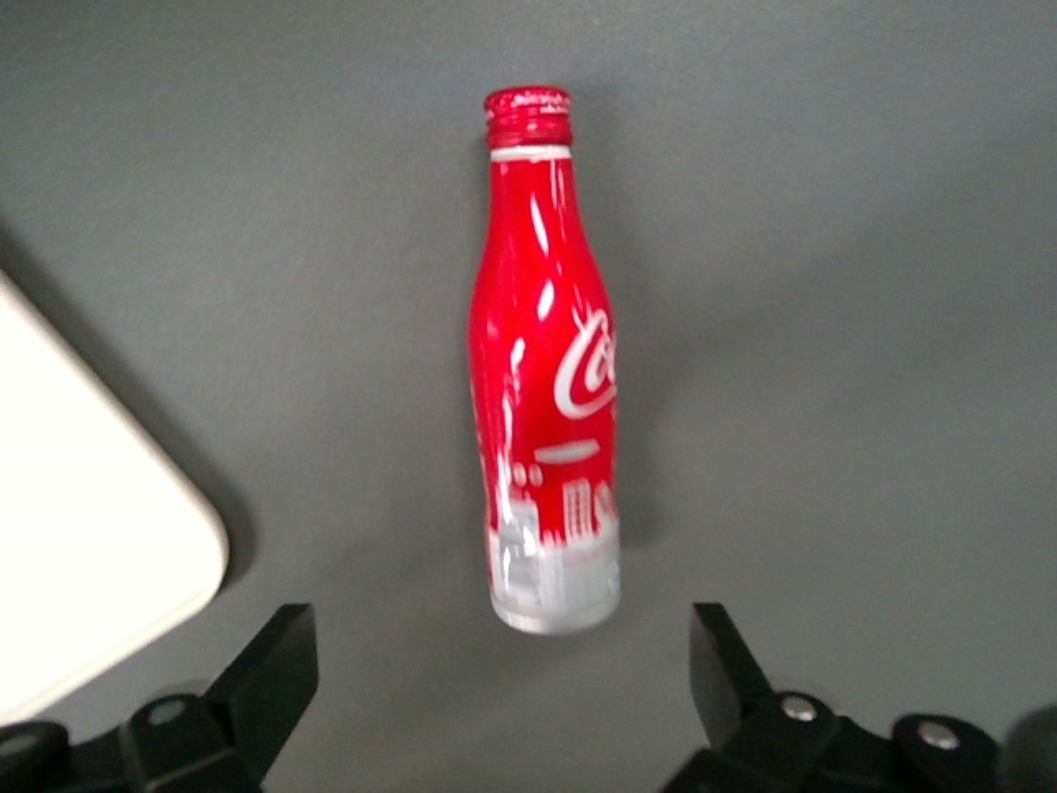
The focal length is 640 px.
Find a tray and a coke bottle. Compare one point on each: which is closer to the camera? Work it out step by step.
Tray: at (85, 529), depth ≈ 25.9 cm
Coke bottle: at (545, 362), depth ≈ 19.2 cm
Depths: 19.2 < 25.9
Closer: coke bottle
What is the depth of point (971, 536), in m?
0.278
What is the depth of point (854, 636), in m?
0.290
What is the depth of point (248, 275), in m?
0.239
